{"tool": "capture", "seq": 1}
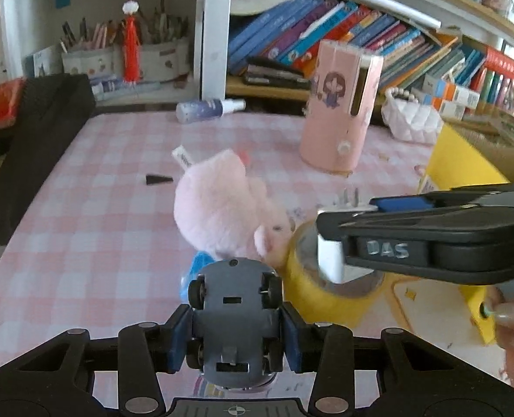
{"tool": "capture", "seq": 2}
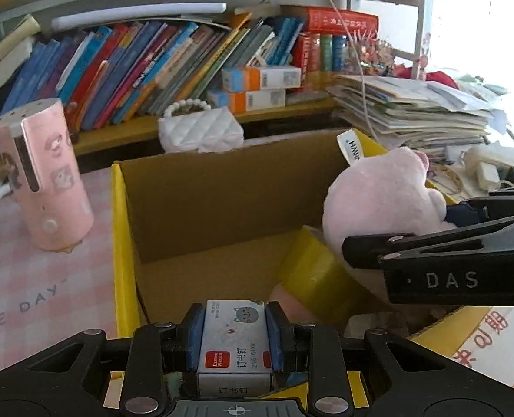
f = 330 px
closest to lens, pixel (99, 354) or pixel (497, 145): Pixel (99, 354)
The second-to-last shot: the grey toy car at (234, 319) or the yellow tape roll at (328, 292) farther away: The yellow tape roll
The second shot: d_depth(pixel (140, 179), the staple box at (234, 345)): 149 millimeters
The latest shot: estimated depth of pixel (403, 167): 176 millimeters
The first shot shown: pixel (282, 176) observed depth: 398 millimeters
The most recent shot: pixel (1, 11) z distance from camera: 343 millimeters
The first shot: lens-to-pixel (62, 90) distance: 439 millimeters
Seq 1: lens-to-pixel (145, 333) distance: 91 millimeters
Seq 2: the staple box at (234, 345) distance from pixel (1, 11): 620 millimeters
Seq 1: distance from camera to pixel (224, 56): 492 millimeters
